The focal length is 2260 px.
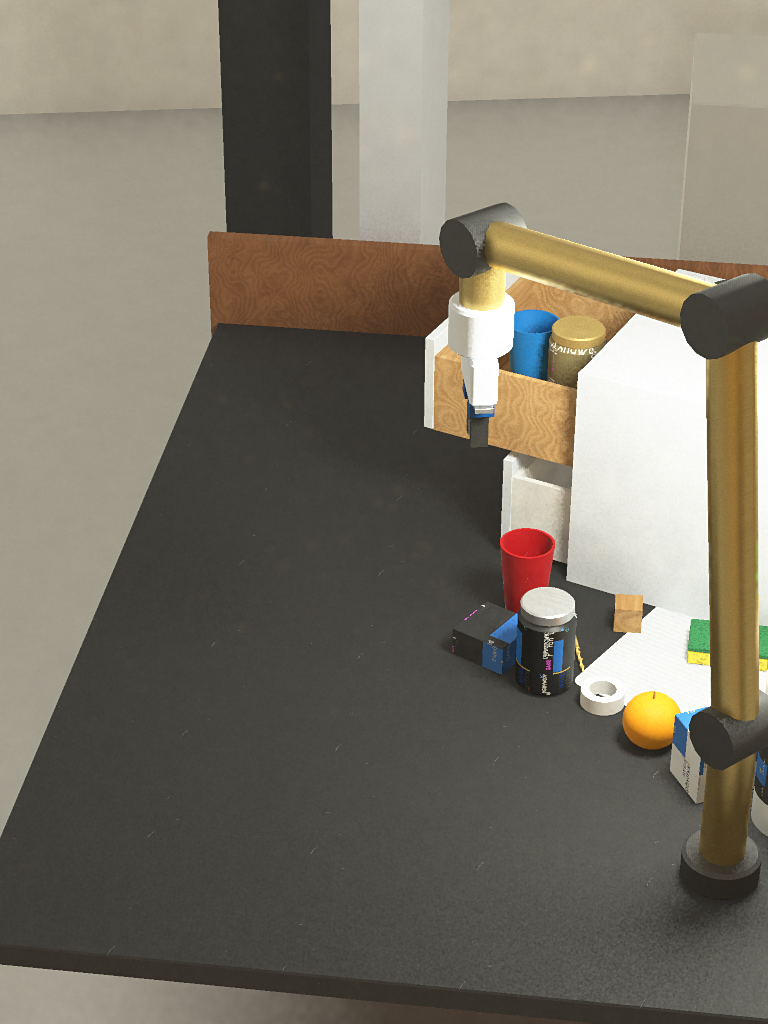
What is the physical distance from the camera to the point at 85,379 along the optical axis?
459.5 centimetres

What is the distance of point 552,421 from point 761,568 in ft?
1.016

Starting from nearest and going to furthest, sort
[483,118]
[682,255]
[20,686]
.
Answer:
[20,686] → [682,255] → [483,118]

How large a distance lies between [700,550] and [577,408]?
227 millimetres

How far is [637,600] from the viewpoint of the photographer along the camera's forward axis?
9.008ft

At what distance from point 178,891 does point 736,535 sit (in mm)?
695

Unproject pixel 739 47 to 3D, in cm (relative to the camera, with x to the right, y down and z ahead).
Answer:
(74.1, -96.8, 470.3)

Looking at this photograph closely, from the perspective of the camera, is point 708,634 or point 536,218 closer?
point 708,634

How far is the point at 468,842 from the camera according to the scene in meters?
2.419

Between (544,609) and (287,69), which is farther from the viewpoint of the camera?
(287,69)

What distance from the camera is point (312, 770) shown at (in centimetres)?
252.1

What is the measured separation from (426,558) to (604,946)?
0.730m

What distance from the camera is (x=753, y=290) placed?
2057mm

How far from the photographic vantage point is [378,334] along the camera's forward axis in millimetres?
3400

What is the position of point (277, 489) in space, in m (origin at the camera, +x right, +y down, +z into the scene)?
(-0.143, -0.030, 3.024)

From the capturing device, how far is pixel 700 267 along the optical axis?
3274 mm

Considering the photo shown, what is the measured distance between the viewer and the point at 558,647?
2.598 m
